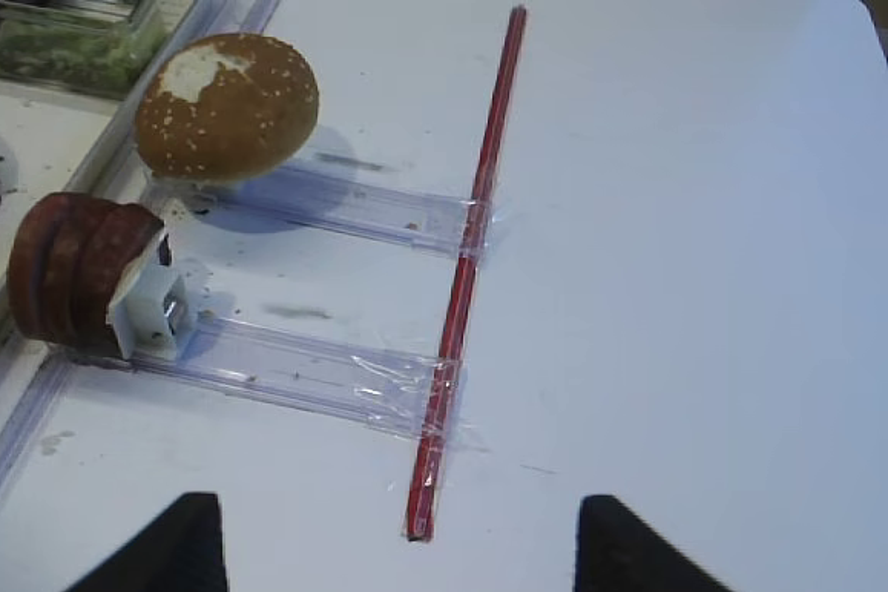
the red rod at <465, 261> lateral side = Right
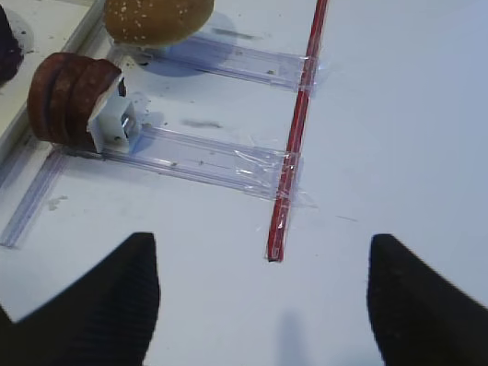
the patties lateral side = Left
